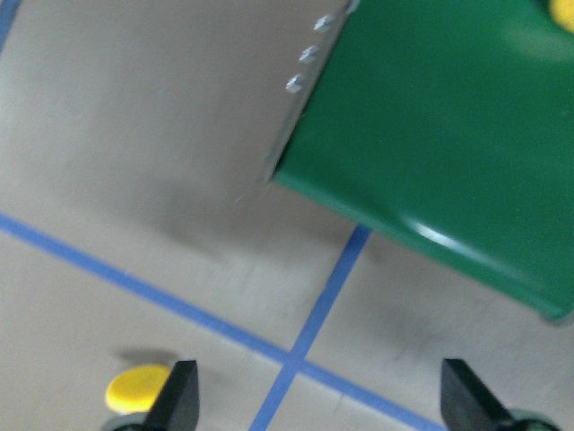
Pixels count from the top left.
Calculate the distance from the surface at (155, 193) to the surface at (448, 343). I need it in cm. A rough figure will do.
20 cm.

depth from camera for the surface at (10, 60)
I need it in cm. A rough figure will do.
24 cm.

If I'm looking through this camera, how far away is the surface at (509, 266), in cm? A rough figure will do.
19 cm.

